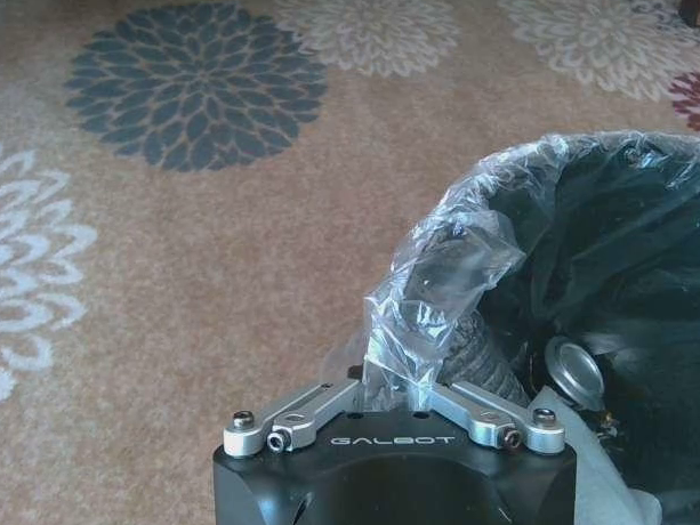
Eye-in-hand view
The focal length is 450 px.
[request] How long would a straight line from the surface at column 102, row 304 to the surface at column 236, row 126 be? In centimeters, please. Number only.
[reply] 30.9
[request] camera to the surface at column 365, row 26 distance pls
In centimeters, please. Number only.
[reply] 80.8
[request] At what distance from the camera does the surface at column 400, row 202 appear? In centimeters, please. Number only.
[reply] 62.4
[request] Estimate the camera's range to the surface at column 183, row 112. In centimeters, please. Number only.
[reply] 65.4
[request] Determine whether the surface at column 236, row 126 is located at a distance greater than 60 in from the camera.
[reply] no
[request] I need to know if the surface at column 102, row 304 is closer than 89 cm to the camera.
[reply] yes
